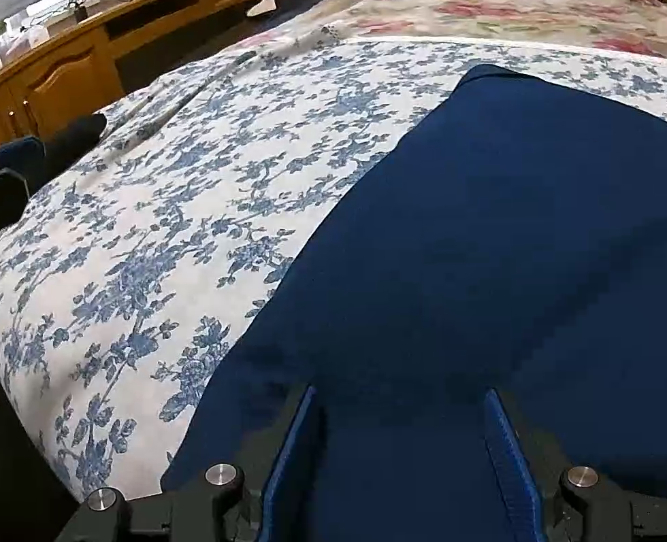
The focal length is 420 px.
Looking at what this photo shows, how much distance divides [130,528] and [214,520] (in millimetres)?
19

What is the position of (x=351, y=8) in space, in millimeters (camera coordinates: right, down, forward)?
(26, -813, 1156)

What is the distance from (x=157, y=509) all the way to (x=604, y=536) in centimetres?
8.1

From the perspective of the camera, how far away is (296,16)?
118.2cm

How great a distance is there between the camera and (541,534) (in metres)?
0.057

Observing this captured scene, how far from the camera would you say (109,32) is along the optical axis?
3.649 feet

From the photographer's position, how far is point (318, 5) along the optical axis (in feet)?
4.092

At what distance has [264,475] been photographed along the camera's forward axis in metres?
0.077

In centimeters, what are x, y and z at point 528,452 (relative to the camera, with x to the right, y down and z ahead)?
(3.9, 3.7, 7.5)

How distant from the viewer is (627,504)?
55 mm

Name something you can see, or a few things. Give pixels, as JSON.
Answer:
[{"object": "navy garment", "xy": [542, 269]}]

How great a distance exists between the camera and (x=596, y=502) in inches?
2.30

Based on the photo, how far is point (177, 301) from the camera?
0.232 m

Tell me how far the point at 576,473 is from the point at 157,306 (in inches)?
8.74
